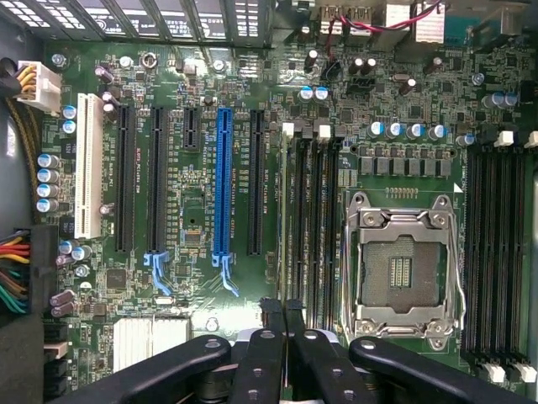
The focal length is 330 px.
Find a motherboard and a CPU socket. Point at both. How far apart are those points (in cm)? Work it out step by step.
Motherboard: at (245, 177), depth ≈ 21.3 cm
CPU socket: at (402, 289), depth ≈ 21.4 cm
Offset in the image plane ≈ 12.5 cm
Depth offset = 21.4 - 21.3 = 0.1 cm
Total distance = √(offset in the image plane² + depth offset²) = √(12.5² + 0.1²) = 12.5 cm
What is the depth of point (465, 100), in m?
0.219
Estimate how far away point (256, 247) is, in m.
0.210
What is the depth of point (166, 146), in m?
0.209
